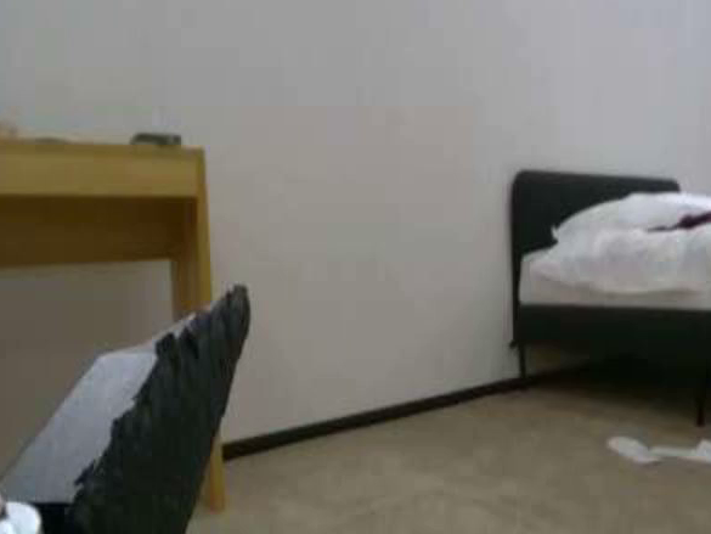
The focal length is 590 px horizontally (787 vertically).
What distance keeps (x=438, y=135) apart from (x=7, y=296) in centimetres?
167.4

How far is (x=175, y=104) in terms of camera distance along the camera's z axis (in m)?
2.183

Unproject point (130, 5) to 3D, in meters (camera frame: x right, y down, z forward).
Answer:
(-0.726, -0.644, 2.127)

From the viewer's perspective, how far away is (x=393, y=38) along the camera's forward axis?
2596 mm

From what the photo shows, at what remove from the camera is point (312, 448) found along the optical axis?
2260 mm

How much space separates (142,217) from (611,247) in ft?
5.849

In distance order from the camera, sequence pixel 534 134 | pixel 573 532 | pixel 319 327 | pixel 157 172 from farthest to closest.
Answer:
pixel 534 134 → pixel 319 327 → pixel 157 172 → pixel 573 532

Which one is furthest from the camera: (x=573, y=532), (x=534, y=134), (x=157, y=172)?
(x=534, y=134)

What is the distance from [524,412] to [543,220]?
32.19 inches

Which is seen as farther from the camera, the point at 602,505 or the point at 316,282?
the point at 316,282

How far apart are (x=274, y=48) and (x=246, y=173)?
38.0 cm

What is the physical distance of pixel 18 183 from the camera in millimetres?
1628

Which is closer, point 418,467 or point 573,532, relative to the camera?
point 573,532

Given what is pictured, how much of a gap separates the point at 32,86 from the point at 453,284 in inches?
65.16

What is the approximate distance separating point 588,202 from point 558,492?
1.760 metres

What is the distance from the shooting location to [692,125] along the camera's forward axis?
11.817ft

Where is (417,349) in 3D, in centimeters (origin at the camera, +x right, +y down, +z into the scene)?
(28.0, 27.3, 259.4)

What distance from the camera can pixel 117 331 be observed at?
2090 millimetres

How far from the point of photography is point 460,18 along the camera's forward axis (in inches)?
108.84

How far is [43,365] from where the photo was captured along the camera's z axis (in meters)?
1.998

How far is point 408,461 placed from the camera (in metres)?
1.979

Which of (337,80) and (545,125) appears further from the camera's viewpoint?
(545,125)

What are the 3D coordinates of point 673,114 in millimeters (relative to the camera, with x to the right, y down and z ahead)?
(2006, -726, 3522)
